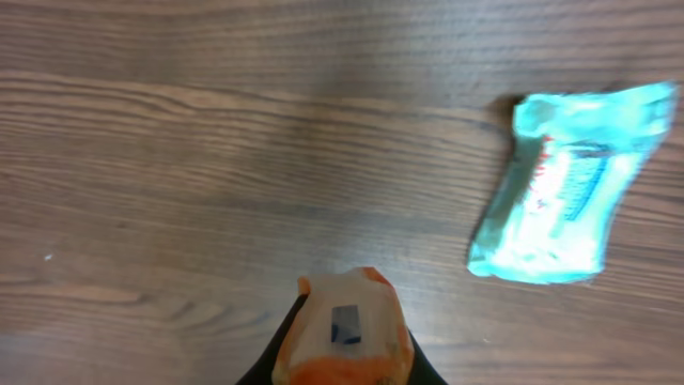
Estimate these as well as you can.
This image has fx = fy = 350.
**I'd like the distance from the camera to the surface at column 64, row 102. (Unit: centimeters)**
23.1 cm

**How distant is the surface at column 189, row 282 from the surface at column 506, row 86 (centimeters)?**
25.9 cm

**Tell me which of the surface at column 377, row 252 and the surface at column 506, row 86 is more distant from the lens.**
The surface at column 377, row 252

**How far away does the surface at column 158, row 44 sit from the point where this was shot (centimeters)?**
21.3 cm

